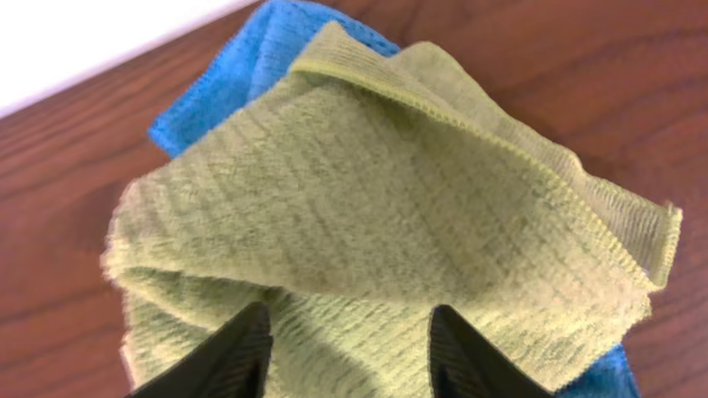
Query: does the point at column 20, row 21 sit further than 47 centimetres away from the lens
Yes or no?
Result: No
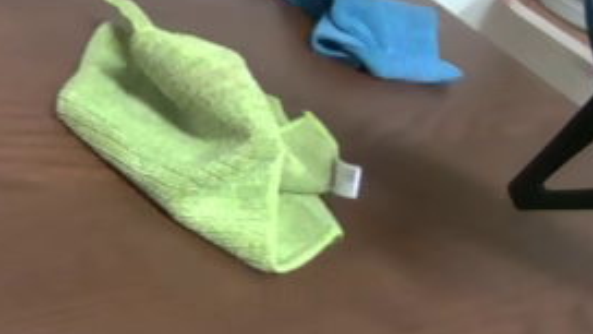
Query: does the point at column 452, row 160 sit further than 30 centimetres away from the lens
Yes or no?
Result: Yes
